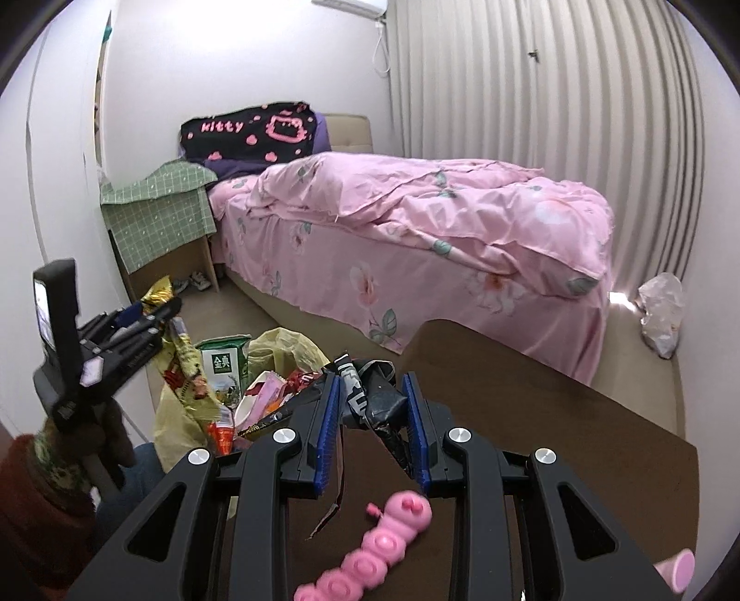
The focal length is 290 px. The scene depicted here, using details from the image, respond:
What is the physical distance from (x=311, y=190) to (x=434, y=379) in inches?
21.49

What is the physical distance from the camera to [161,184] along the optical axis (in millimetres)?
1077

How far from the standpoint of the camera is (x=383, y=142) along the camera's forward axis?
241.6cm

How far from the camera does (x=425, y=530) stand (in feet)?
0.602

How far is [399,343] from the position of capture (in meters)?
0.646

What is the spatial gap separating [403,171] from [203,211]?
117.1 cm

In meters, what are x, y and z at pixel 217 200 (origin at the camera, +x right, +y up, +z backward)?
(-0.819, 0.585, -1.287)

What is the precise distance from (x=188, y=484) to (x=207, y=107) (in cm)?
215.7

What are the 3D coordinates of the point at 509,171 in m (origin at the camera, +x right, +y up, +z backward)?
(0.595, 0.594, -1.015)

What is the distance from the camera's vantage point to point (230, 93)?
1364 millimetres

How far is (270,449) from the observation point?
6.9 cm

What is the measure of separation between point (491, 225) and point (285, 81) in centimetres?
214.4

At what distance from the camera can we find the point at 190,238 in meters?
1.312

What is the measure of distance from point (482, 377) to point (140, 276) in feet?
6.522

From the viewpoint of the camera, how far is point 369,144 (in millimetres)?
2231

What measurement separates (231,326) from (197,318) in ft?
0.915

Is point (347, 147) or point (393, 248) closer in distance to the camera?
point (393, 248)

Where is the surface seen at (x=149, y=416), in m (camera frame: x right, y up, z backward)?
(-0.774, -0.370, -0.723)

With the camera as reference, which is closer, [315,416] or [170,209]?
[315,416]

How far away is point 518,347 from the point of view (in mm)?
426

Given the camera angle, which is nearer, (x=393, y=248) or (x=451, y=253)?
(x=451, y=253)

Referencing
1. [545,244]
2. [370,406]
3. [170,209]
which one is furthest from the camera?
[170,209]

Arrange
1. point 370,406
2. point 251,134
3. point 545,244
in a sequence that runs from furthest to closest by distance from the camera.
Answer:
point 251,134 → point 545,244 → point 370,406
